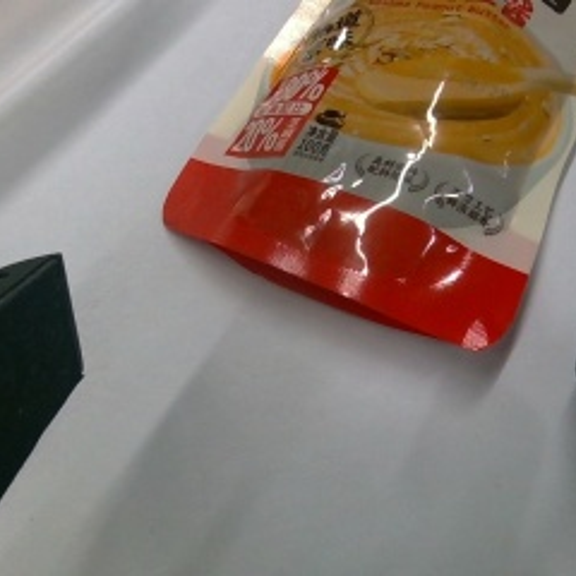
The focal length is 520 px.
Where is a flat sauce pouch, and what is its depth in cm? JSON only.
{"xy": [397, 154], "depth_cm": 11.7}
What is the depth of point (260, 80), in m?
0.15
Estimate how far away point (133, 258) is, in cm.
13.9
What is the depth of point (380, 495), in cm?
10.5
